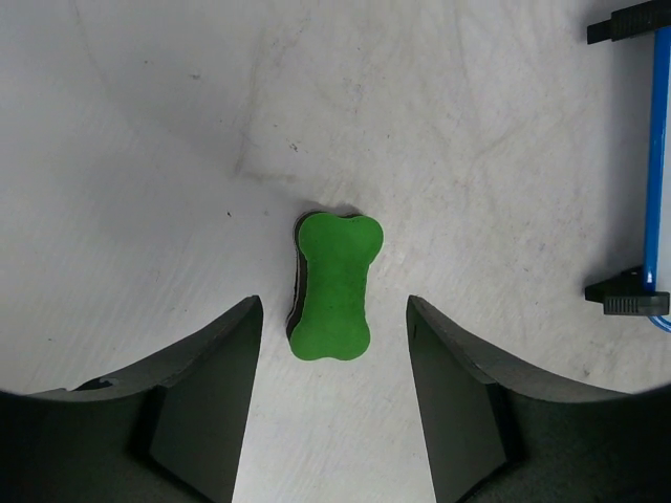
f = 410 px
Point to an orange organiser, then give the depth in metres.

I don't see any orange organiser in this image.

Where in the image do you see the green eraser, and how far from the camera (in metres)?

(333,286), 0.191 metres

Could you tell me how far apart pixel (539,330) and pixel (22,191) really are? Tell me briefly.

0.277 metres

